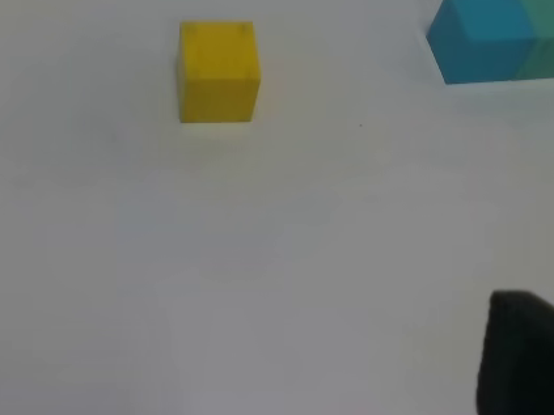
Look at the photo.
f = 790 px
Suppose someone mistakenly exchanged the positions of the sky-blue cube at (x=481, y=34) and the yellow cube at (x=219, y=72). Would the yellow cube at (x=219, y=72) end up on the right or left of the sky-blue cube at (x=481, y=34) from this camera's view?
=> right
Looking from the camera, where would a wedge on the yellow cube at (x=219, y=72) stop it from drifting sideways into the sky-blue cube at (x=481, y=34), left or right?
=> right
